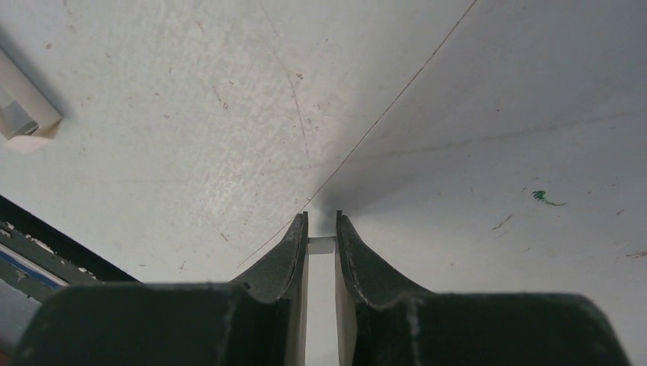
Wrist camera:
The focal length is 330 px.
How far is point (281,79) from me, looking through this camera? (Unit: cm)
12.4
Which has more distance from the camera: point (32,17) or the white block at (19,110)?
white block at (19,110)
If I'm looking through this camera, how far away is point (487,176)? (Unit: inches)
4.9
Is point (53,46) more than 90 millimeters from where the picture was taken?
Yes.
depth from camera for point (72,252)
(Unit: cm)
26.3
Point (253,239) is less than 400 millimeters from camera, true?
Yes.
